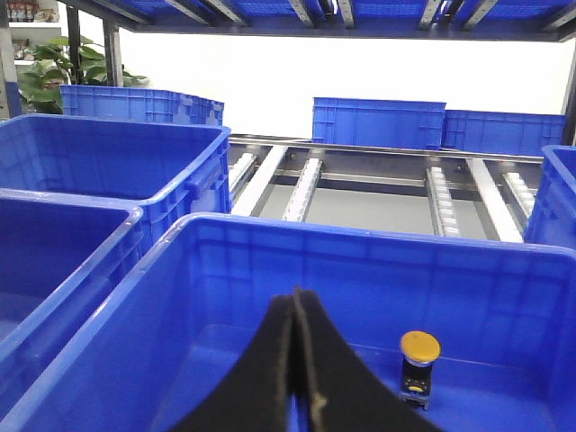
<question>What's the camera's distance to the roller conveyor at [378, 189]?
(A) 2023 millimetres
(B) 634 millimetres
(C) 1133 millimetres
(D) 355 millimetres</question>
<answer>C</answer>
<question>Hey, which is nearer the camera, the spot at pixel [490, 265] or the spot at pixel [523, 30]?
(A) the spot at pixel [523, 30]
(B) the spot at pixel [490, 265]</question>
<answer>B</answer>
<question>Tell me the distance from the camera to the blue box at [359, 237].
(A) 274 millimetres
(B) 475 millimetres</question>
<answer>B</answer>
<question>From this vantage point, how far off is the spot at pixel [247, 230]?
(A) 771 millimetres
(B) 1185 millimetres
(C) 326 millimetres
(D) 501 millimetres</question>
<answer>D</answer>
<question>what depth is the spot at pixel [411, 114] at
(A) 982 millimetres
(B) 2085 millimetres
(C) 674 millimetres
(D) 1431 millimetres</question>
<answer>D</answer>
